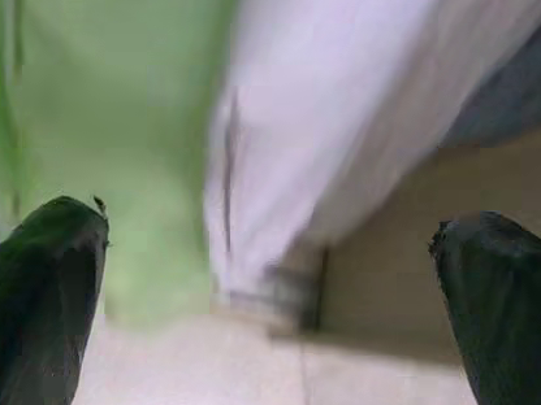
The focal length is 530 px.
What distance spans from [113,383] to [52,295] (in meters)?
0.555

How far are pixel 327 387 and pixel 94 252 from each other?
634mm

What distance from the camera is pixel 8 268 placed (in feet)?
0.220

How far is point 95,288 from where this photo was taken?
3.67 inches

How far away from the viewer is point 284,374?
656 millimetres

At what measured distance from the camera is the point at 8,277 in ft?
0.214

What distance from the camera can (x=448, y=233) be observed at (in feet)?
0.322

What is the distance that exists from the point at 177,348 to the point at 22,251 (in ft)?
1.846

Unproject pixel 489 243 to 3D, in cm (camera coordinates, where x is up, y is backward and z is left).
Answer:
(-0.6, -8.5, -3.4)

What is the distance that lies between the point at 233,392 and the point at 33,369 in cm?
60.2

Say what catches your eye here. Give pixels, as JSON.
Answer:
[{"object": "white garment", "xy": [375, 68]}]

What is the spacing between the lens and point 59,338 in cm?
7.3

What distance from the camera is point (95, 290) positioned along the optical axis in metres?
0.093

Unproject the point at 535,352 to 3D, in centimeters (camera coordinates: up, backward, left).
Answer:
(-2.0, -7.3, -3.5)

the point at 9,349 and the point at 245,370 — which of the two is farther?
the point at 245,370

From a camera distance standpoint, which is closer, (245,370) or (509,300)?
(509,300)

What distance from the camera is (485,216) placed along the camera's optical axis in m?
0.096
